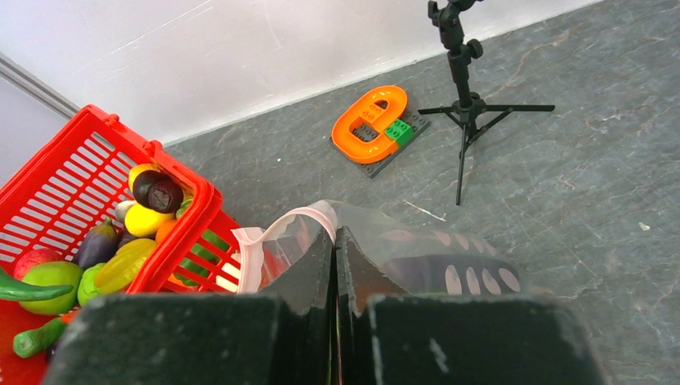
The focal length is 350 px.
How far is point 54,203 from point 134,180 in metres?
0.138

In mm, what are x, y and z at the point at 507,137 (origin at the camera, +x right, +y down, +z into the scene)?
(232, -77, 473)

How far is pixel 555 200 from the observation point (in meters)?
0.404

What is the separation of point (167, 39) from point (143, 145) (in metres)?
0.381

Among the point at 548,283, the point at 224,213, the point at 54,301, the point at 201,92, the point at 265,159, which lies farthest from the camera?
the point at 201,92

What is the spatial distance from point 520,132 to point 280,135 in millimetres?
434

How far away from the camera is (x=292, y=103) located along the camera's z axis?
739 millimetres

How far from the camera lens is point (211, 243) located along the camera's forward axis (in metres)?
0.353

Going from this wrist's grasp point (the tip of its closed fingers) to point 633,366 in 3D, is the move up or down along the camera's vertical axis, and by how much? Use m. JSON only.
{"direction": "down", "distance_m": 0.136}

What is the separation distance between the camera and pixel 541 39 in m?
0.535

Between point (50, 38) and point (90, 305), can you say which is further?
point (50, 38)

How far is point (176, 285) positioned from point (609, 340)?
404 mm

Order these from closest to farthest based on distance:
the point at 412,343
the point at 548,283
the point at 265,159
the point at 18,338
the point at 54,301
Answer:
the point at 412,343 → the point at 548,283 → the point at 18,338 → the point at 54,301 → the point at 265,159

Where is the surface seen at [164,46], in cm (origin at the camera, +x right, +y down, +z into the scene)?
(-34.2, -29.1, 67.9)

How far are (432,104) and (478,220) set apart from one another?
223 millimetres

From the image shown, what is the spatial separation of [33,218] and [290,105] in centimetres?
48.9

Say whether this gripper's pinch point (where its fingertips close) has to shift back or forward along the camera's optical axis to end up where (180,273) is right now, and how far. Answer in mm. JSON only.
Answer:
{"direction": "forward", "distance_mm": 164}

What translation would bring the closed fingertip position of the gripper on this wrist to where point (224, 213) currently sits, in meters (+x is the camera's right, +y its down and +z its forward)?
(-0.108, 0.003, 0.183)

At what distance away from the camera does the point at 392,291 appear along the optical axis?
80 mm

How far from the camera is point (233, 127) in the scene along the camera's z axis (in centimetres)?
79.3

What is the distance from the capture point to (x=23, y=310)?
1.618 feet

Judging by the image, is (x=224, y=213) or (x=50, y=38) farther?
(x=50, y=38)

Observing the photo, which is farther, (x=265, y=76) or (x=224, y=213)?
(x=265, y=76)

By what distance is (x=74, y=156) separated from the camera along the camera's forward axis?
0.594 m

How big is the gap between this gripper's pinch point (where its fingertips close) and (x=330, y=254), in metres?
0.040

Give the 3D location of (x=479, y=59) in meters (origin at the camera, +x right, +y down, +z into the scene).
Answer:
(0.234, -0.221, 0.569)

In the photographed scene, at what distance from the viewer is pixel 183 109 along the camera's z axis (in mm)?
821
